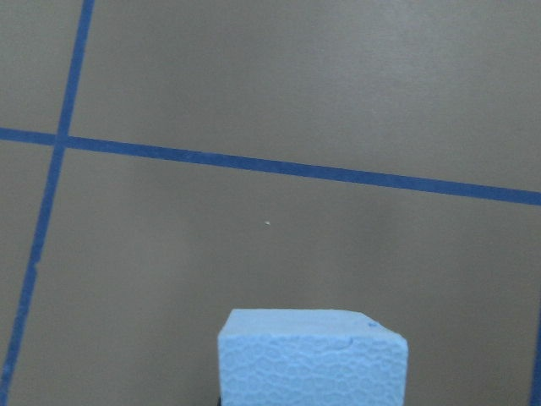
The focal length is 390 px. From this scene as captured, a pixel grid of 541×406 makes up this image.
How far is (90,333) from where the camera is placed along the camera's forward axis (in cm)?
30.2

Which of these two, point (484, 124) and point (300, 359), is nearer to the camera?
point (300, 359)

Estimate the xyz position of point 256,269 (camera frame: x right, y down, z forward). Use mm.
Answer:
(-11, 52, 299)

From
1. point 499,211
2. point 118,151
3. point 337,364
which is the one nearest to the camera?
point 337,364

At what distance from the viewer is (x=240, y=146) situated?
0.310 m

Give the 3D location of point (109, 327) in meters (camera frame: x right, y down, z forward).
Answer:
(-0.125, 0.098, 0.301)

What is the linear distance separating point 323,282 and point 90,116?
231mm

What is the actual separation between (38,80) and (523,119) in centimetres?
39.2

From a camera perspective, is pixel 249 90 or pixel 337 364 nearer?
pixel 337 364

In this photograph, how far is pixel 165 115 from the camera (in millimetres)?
316

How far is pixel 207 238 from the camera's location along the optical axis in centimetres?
30.4

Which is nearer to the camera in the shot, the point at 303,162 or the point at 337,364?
the point at 337,364

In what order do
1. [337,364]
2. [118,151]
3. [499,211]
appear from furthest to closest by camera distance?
[118,151], [499,211], [337,364]

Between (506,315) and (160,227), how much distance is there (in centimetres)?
26.8

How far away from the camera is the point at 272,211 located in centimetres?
30.3

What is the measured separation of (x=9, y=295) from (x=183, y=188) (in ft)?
0.531

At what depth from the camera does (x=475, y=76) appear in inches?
11.99

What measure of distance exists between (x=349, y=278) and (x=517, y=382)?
139 millimetres

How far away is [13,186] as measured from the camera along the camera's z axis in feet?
1.041

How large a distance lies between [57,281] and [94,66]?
0.178m

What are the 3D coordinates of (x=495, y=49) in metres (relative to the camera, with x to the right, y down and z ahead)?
(0.177, -0.120, 0.306)

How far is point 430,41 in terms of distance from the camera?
12.19 inches

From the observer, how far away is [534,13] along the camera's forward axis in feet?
1.007
